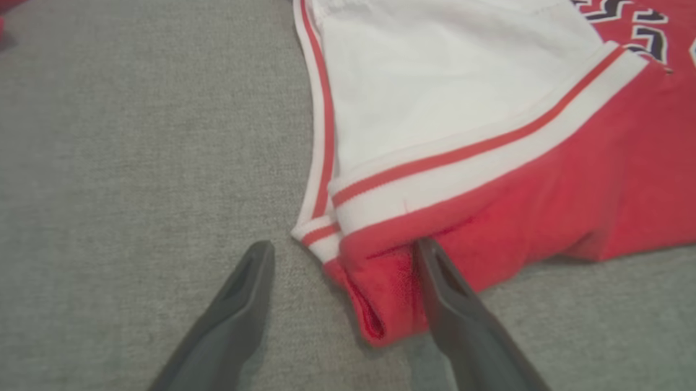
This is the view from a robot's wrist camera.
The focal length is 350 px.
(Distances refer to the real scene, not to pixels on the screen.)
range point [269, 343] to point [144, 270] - 0.044 m.
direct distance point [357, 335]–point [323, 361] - 0.012 m.
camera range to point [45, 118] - 0.132 m.
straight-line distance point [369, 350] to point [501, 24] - 0.140 m.
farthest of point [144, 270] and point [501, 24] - Point [501, 24].
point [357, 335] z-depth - 0.101 m.
